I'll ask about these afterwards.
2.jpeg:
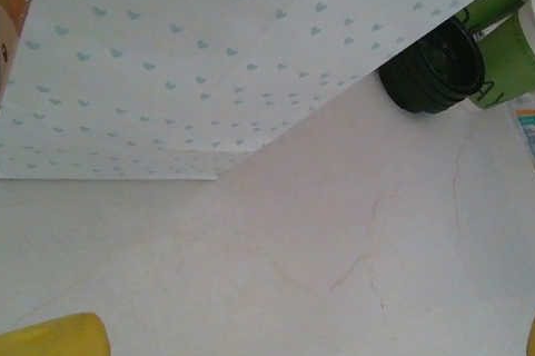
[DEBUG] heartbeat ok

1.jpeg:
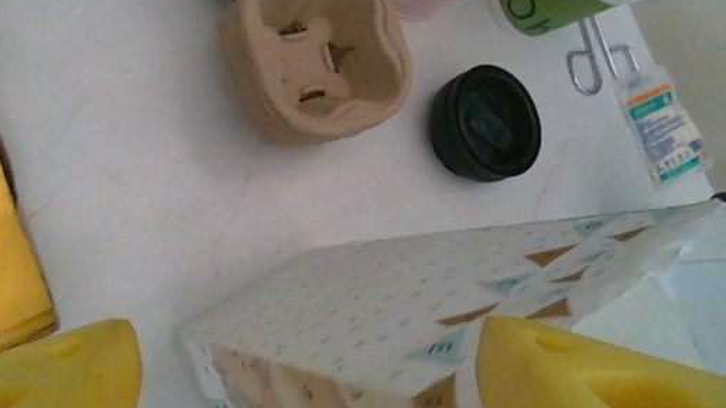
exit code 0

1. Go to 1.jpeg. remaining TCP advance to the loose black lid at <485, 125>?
33.7 cm
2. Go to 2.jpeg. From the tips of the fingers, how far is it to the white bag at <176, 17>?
8.7 cm
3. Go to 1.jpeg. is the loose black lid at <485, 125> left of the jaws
No
